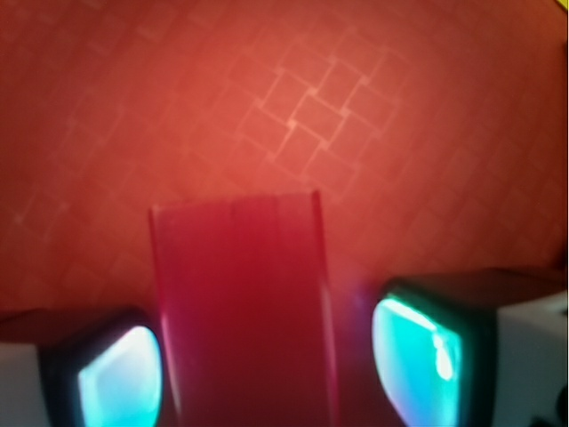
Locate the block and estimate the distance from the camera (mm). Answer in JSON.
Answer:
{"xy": [241, 302], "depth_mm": 48}

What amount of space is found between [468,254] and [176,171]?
65mm

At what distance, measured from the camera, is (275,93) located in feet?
0.197

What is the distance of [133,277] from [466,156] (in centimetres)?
7.6

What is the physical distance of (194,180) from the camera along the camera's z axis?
6.0 cm

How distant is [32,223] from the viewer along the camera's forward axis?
0.196ft

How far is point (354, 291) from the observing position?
0.202ft

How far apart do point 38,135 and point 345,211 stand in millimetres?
68

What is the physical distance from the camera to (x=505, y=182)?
2.43 inches

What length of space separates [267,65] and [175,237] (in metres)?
0.040

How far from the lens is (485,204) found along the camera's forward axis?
0.202 feet

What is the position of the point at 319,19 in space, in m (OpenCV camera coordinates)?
(0.010, -0.042, 0.060)

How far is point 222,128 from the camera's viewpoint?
6.0 centimetres

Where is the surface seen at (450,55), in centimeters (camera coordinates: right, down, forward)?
(4.0, -3.6, 6.1)

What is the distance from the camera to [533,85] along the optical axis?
6.1 cm
